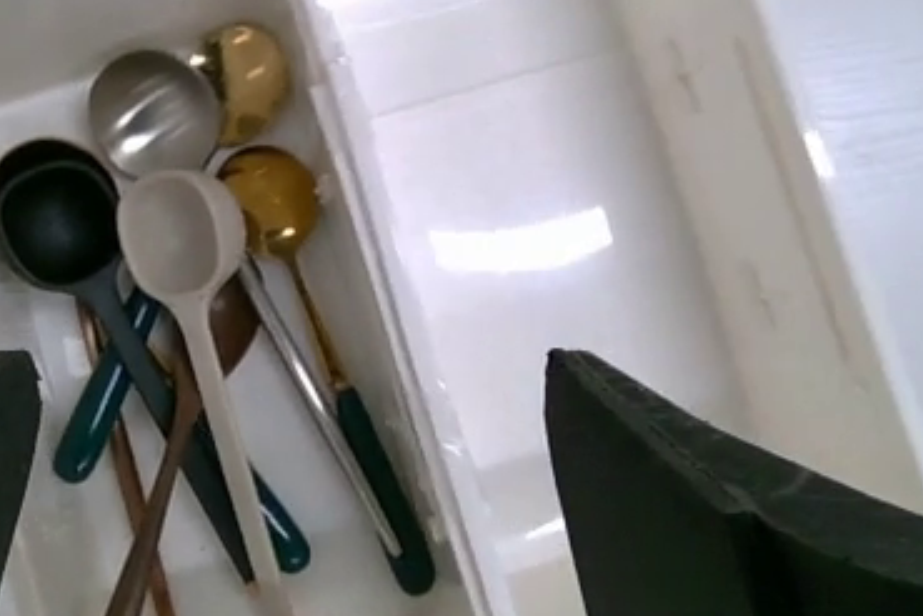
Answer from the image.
Would you need to add to the copper-brown spoon at (233, 324)'s x-coordinate to reach the centre's x?
Yes.
Pushing the white spoon at (183, 239) from its left side in the image, would it travel toward the edge or the middle of the photo?
The middle.
Suppose the image is mirrored across its vertical midline. Is the copper-brown spoon at (233, 324) then left or right of centre?
Right.
